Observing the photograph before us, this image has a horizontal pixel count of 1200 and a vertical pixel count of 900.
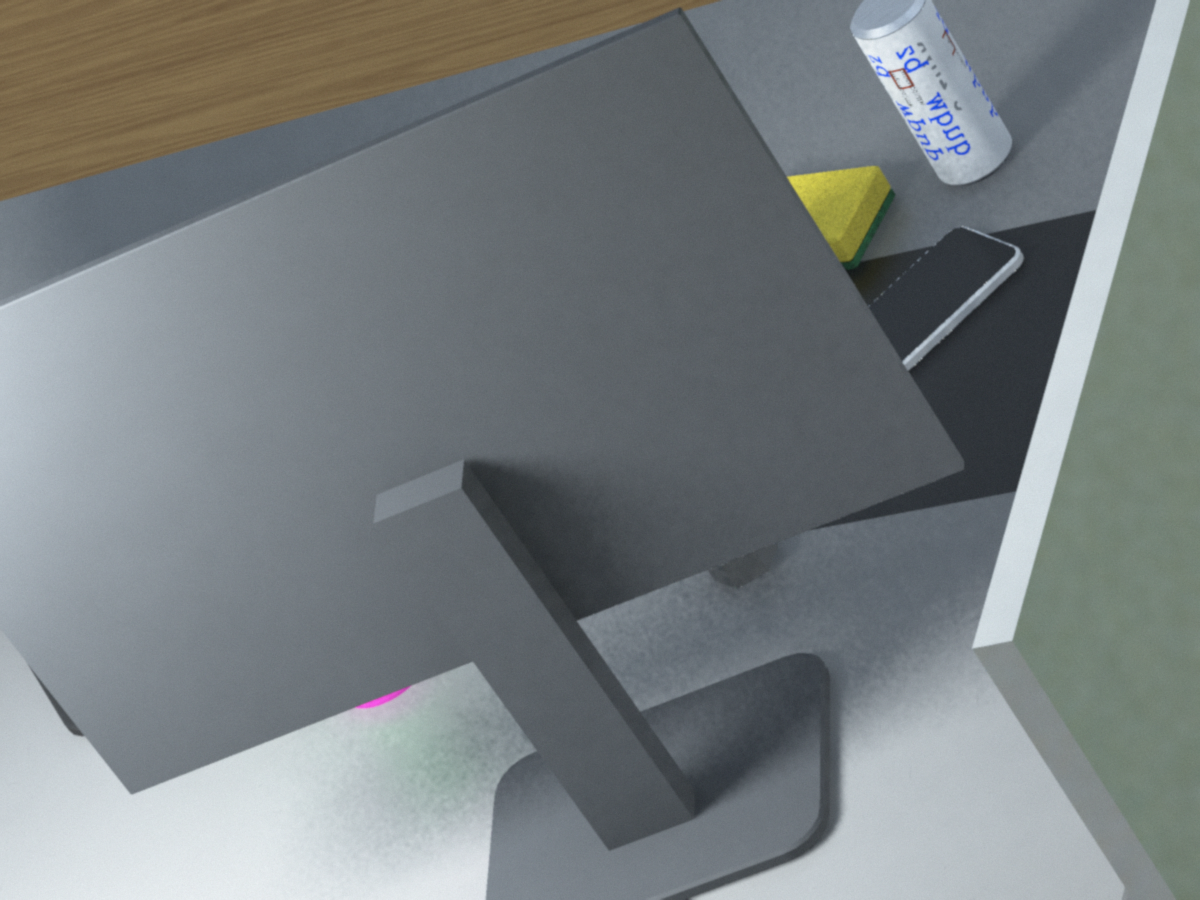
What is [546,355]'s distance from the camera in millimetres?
2689

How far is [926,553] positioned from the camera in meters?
2.949

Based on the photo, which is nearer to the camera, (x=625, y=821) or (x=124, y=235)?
(x=625, y=821)

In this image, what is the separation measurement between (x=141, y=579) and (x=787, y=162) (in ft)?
2.360

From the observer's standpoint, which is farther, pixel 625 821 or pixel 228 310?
pixel 625 821

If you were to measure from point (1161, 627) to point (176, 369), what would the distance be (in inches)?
24.74

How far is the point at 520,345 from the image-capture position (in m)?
2.685

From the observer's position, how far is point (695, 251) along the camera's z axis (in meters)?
2.643

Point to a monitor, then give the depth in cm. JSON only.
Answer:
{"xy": [463, 459], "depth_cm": 273.5}

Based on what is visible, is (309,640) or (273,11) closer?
(309,640)

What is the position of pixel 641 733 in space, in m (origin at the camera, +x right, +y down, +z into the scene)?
(0.023, 0.160, 2.829)

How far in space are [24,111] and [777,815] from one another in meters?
3.050

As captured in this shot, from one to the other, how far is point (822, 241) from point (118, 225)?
1.217 metres

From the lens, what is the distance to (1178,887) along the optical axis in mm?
2293

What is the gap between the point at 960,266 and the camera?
313.7cm

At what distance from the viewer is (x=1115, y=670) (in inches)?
89.79

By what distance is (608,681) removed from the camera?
9.224ft

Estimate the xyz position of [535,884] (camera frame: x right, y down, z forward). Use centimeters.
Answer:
(-3.7, 25.0, 288.5)
